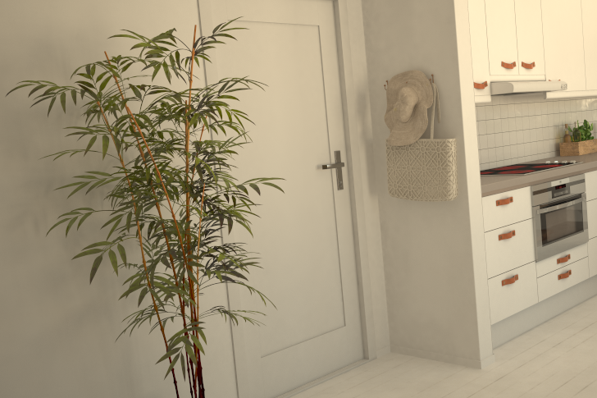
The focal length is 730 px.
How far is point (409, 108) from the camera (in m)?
3.720
